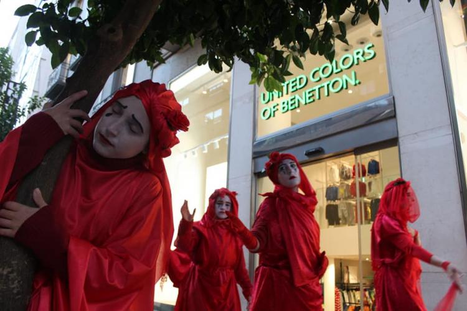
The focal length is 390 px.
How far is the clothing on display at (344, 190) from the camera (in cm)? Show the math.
Endpoints: (344, 182), (344, 199)
Physical span ≈ 27.2 cm
Apparent span = 199 − 182 = 17 px
Depth = focal length × physical span ÷ apparent span = 390 × 27.2 ÷ 17 = 624.0 cm
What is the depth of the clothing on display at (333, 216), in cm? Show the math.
Endpoints: (330, 203), (333, 225)
Physical span ≈ 38.8 cm
Apparent span = √((333 − 330)² + (225 − 203)²) = 22 px
Depth = focal length × physical span ÷ apparent span = 390 × 38.8 ÷ 22 = 687.8 cm
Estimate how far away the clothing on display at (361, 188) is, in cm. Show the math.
Endpoints: (354, 180), (354, 197)
Physical span ≈ 26.9 cm
Apparent span = 197 − 180 = 17 px
Depth = focal length × physical span ÷ apparent span = 390 × 26.9 ÷ 17 = 617.1 cm
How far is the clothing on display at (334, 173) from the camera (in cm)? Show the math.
Endpoints: (333, 163), (334, 183)
Physical span ≈ 33.3 cm
Apparent span = √((334 − 333)² + (183 − 163)²) = 20 px
Depth = focal length × physical span ÷ apparent span = 390 × 33.3 ÷ 20 = 649.3 cm
